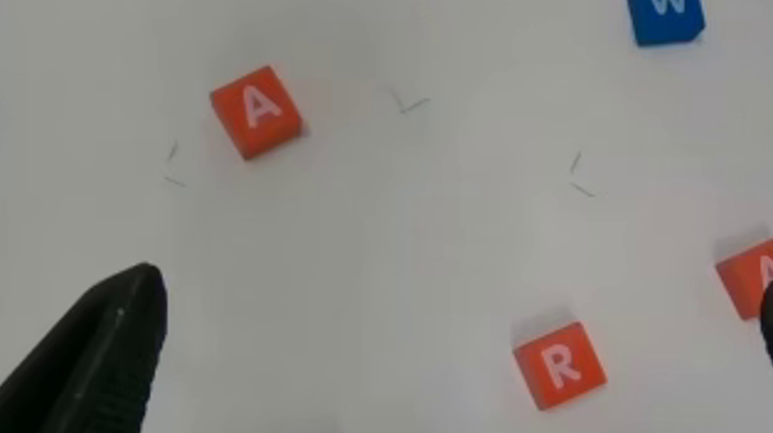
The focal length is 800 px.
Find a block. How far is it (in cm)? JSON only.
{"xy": [259, 116], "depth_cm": 34.2}
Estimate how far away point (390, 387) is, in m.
0.345
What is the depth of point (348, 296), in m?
0.349
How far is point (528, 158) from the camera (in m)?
0.372
